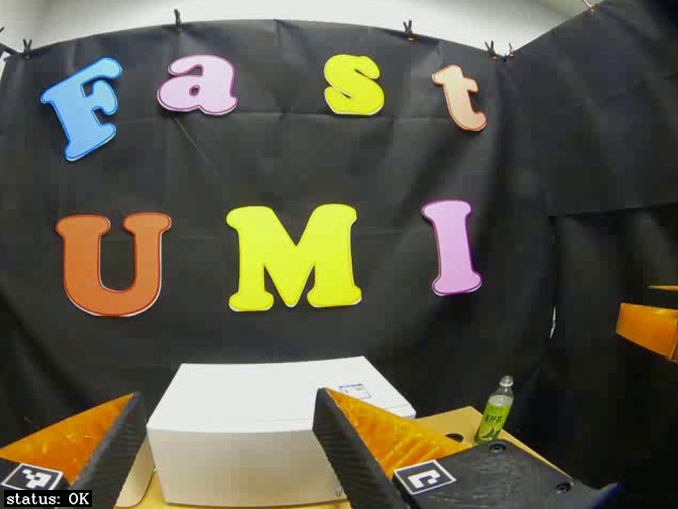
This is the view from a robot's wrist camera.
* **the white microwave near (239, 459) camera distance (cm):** 39.6
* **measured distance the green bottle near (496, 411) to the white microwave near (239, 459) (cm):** 53.0
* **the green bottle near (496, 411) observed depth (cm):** 61.2
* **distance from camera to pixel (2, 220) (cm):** 55.4
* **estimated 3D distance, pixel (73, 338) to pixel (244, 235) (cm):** 54.0
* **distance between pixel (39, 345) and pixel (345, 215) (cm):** 90.5
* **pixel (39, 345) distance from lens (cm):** 59.1
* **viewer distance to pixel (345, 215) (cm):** 89.7
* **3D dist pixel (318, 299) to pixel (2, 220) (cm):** 87.9
